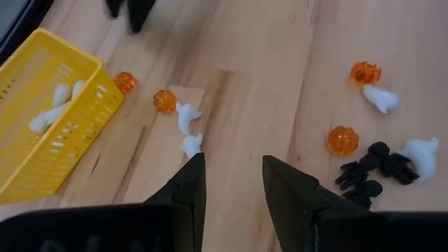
Q1. As seen in the frame, on which horizontal side of the yellow bin seen at [39, 157] are the fingertips?
A1. right

Q2. What should the robot do to move the orange bead seen at [343, 139] to where the small white ghost seen at [383, 98] is? Give the distances along the camera's left/right, up/down and forward/back. Measure in centimeters. Use signs: + is left and up and forward.
A2. -3.4, 3.3, 0.3

Q3. Ignoring horizontal offset, is the yellow bin seen at [39, 157] down or up from the small white ghost seen at [383, 98] in the frame?
A3. down

